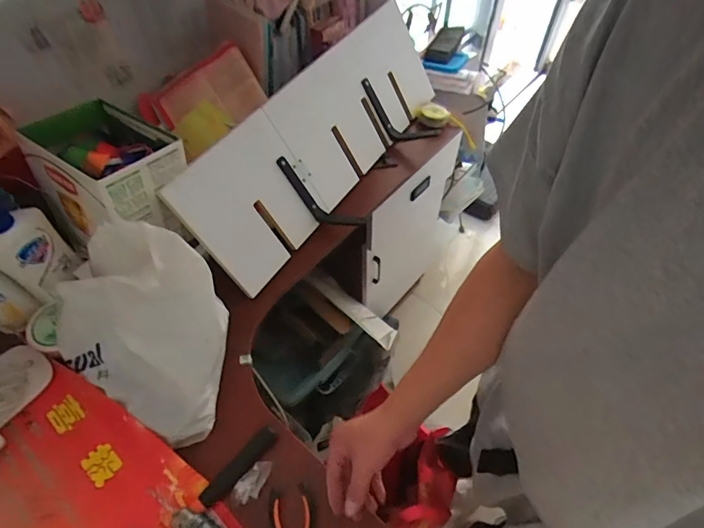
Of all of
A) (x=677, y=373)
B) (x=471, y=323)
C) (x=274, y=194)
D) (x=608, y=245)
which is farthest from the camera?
(x=274, y=194)

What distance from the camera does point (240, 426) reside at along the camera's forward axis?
0.706m

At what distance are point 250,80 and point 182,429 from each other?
663 mm

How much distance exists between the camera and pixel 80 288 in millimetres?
605

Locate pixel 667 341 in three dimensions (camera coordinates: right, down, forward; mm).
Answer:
(189, 47, 263)

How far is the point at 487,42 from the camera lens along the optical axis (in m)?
1.698

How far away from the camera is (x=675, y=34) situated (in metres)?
0.234

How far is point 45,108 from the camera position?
927mm

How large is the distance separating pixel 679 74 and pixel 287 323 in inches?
40.85

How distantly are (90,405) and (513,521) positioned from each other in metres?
0.640

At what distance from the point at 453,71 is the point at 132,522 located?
1174 mm

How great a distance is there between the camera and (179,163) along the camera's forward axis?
68.1cm

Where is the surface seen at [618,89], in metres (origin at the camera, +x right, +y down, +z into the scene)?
(0.164, -0.107, 0.270)

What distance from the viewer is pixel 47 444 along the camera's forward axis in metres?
0.665

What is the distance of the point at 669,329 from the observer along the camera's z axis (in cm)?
26.0

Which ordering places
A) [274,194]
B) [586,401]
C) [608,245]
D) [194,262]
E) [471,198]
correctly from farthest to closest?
[471,198], [274,194], [194,262], [586,401], [608,245]

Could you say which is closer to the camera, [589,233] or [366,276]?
[589,233]

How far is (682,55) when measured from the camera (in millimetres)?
233

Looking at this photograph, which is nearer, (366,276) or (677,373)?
(677,373)

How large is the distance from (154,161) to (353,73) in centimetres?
44.5

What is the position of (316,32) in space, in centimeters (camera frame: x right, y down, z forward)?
(-7.8, -51.6, 98.0)

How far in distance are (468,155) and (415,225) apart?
0.878 feet

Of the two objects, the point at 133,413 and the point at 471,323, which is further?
the point at 133,413
